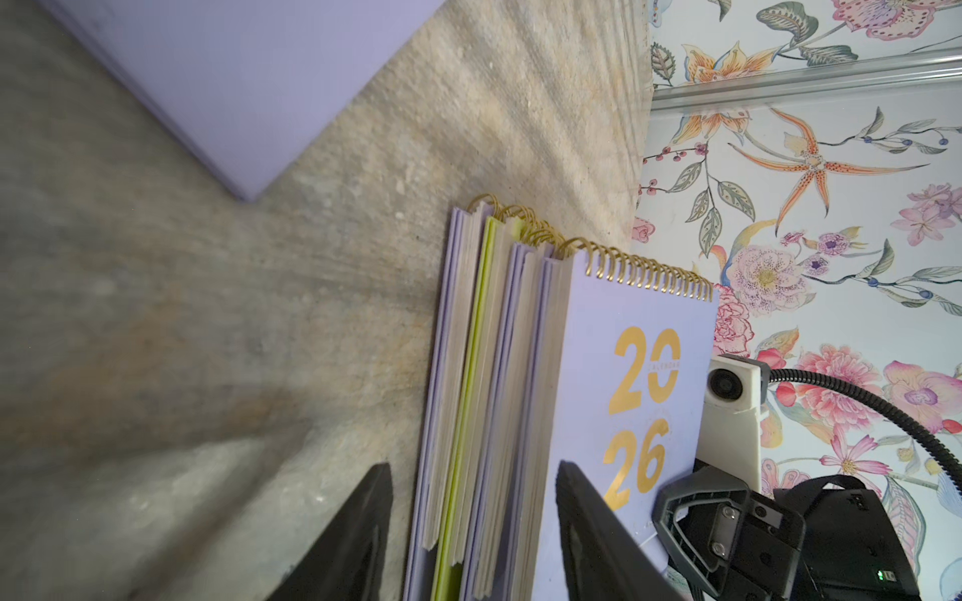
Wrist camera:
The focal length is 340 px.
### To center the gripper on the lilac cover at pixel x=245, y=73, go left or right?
Left

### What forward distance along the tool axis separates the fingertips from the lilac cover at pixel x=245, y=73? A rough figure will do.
2 cm

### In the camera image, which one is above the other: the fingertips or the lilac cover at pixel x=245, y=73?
The lilac cover at pixel x=245, y=73

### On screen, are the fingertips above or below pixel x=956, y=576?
Above

